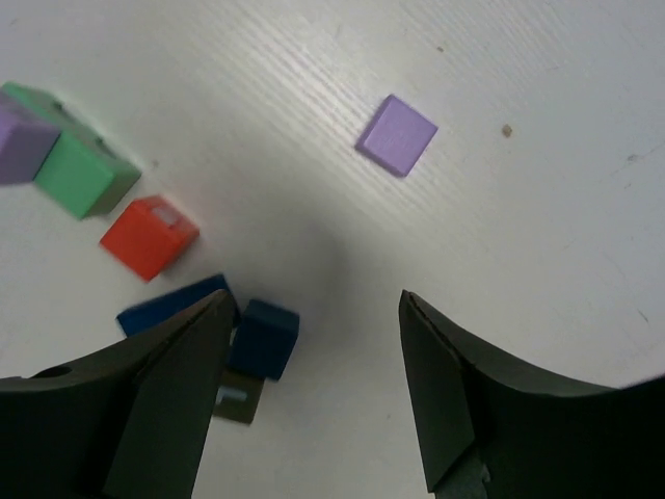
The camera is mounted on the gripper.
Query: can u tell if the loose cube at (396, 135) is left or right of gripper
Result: Right.
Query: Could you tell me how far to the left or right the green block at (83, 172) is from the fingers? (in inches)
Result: Left by 4.2 inches.
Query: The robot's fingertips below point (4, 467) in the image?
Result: No.
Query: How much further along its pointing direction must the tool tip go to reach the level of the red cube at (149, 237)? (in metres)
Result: 0.046 metres.
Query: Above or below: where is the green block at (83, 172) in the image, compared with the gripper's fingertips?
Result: Above.
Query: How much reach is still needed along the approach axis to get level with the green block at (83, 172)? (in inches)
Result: 2.5 inches.
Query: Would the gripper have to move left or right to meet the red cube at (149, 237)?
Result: Left.
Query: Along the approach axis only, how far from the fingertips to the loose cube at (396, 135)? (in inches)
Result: 3.7 inches.
